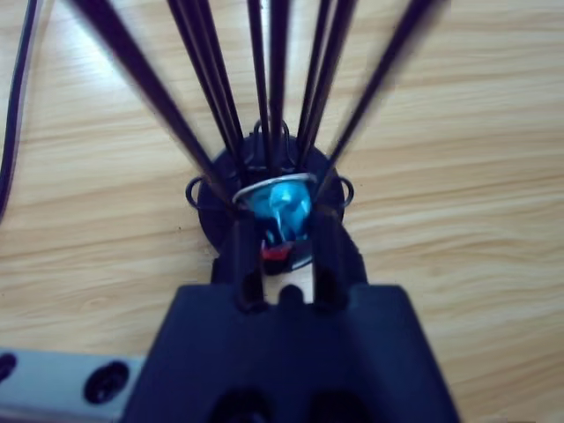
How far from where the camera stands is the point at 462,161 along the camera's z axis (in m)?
0.22

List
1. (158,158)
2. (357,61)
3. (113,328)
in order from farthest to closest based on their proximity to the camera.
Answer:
(357,61) > (158,158) > (113,328)

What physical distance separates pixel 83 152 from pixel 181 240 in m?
0.11

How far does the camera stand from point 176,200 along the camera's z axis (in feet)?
0.66

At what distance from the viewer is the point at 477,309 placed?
200mm

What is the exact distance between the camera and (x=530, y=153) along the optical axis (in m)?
0.22

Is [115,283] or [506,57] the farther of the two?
[506,57]

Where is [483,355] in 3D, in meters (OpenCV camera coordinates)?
(0.146, 0.099, 0.194)

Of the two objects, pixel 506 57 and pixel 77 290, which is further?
pixel 506 57

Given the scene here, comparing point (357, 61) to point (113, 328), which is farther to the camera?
point (357, 61)

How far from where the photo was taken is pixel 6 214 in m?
0.19

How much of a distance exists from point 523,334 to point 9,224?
1.328ft

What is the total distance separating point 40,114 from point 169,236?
0.15 meters

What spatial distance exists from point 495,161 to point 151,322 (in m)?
0.30

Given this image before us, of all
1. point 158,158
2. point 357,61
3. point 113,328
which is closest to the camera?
point 113,328

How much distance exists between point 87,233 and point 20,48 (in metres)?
0.18

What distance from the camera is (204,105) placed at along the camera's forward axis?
0.708 ft

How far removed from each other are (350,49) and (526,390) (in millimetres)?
312

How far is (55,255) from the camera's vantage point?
191 millimetres

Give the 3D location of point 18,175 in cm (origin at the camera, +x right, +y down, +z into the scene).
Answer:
(-21.3, -3.8, 19.9)

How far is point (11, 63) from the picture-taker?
8.41 inches

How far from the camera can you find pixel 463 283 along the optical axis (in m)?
0.20

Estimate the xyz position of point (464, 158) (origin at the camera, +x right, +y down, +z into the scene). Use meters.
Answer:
(0.148, -0.055, 0.220)
